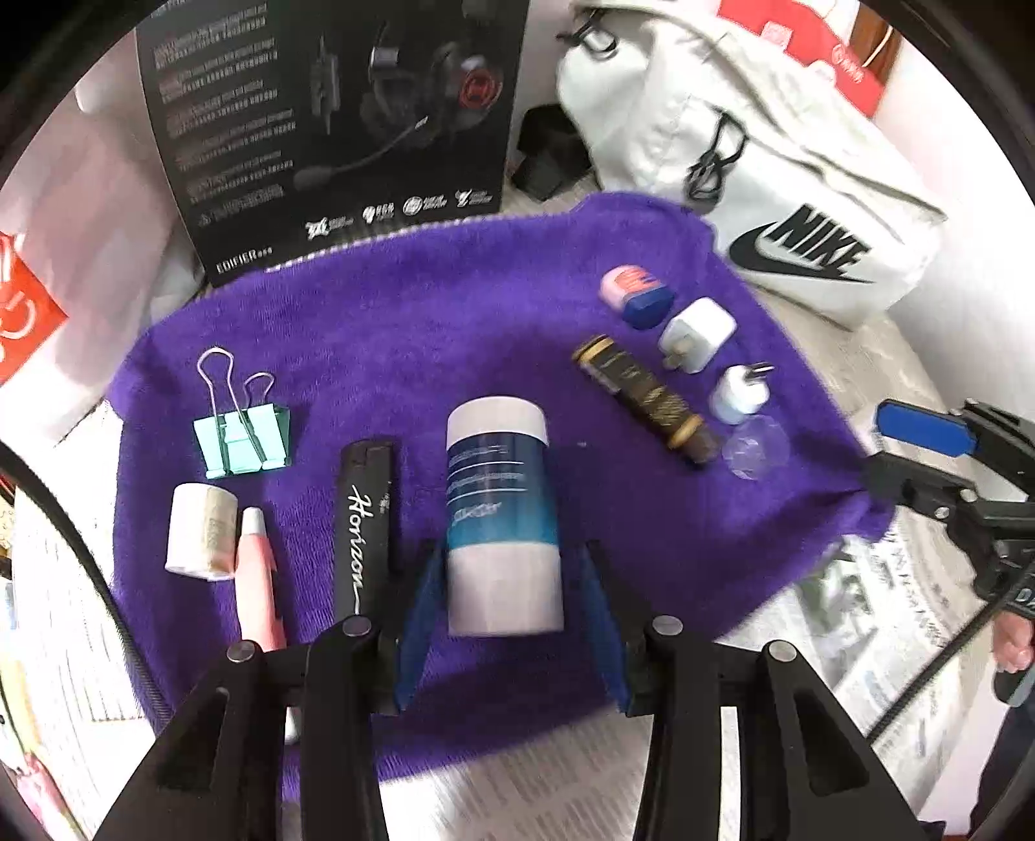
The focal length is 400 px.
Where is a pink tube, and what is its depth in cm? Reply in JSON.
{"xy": [255, 568], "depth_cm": 11.6}
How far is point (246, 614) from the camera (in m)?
0.11
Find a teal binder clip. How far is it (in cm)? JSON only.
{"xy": [242, 436], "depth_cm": 13.4}
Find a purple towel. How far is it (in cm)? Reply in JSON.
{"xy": [453, 310], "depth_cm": 19.1}
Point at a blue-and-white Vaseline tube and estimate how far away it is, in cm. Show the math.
Location: (501, 514)
Edge pixels: (447, 518), (555, 514)
Apparent size = √((555 − 447)² + (518 − 514)²) = 108 px
Physical size ≈ 3.1 cm
Depth = focal length × physical size ÷ apparent size = 400 × 3.1 ÷ 108 = 11.5 cm
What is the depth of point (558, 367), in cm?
18.2
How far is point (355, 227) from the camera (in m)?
0.21
